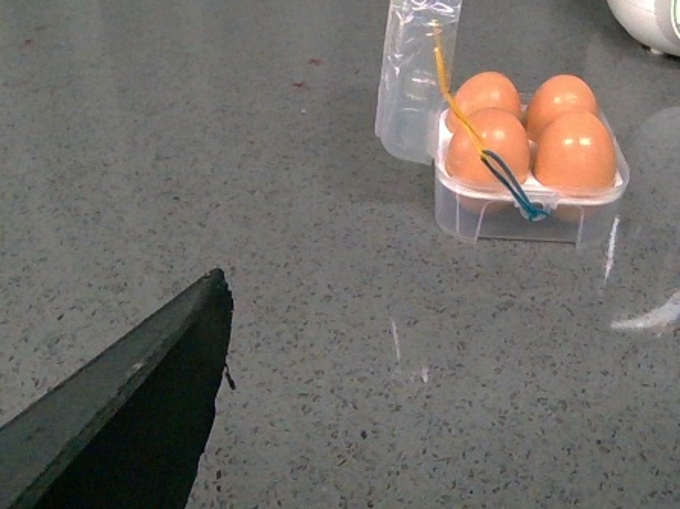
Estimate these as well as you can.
Edge to edge, the egg located at (575, 148) spans 4.0 cm.
The camera's distance to the egg located at (575, 148) comes out to 30.2 cm.
